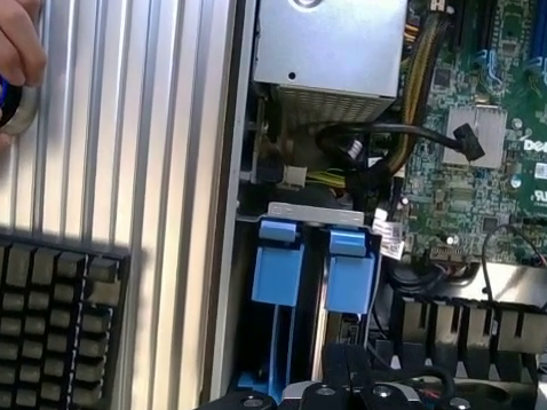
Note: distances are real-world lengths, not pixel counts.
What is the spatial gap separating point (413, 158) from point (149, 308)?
0.809ft

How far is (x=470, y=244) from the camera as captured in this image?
1.117ft

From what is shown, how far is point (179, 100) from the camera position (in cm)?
37.2

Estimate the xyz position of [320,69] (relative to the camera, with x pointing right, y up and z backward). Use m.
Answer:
(0.021, 0.058, -0.197)

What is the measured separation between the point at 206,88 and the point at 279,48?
18.3cm

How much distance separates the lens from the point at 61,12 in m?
0.38

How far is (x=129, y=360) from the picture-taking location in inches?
15.02

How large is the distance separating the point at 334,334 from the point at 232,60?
0.441 ft

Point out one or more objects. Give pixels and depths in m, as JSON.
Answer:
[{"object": "keyboard", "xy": [24, 359], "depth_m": 0.354}, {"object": "big green board", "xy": [538, 129], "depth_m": 0.334}, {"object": "silver metal box", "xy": [332, 24], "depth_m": 0.196}, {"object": "disk", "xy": [354, 271], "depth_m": 0.207}, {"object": "round black knob", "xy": [13, 96], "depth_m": 0.354}]

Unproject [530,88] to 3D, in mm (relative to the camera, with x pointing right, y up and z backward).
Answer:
(196, 89, -334)

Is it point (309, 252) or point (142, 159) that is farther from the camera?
point (142, 159)

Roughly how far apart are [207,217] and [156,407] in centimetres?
16.9

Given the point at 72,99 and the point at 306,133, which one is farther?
the point at 72,99

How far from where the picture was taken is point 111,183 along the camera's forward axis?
14.90 inches

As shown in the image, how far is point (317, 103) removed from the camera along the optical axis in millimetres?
225

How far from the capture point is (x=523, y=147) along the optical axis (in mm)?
336

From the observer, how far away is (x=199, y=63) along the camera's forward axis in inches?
14.56

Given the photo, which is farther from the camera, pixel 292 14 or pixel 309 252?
pixel 309 252
